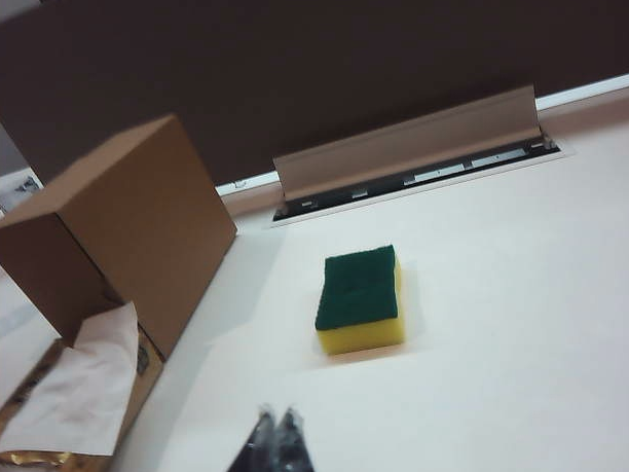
Q: Length of the straight line joining the point at (333,182) and the point at (135,399)? Answer in cm. Answer in a sentence.
A: Between the point at (333,182) and the point at (135,399), the distance is 41 cm.
Q: Length of the straight line joining the point at (490,180) and the sponge at (361,300)? Answer in cm. Answer in a sentence.
A: Between the point at (490,180) and the sponge at (361,300), the distance is 26 cm.
Q: Length of the straight line joining the point at (420,51) and the point at (12,452)? Answer in cm. Answer in a sentence.
A: Between the point at (420,51) and the point at (12,452), the distance is 61 cm.
Q: Length of the straight line joining the point at (550,393) and the point at (149,355)? Answer in cm. Answer in a sentence.
A: Between the point at (550,393) and the point at (149,355), the distance is 33 cm.
Q: depth from camera for the point at (420,51)
Answer in cm. Answer in a sentence.
A: From the viewpoint of this photo, the point at (420,51) is 63 cm away.
Q: Say which is more distant from the camera: the sponge at (361,300) or the point at (550,393). Answer in a sentence.
A: Looking at the sponge at (361,300) and the point at (550,393), the one further back is the sponge at (361,300).
Q: How far does the camera sit from the point at (135,399)? Answer in cm. Answer in a sentence.
A: Seen from the camera, the point at (135,399) lies at a depth of 41 cm.
Q: So which is further, the point at (149,355) or the point at (333,182)? Answer in a sentence.
A: Between the point at (149,355) and the point at (333,182), the one lying at greater depth is the point at (333,182).
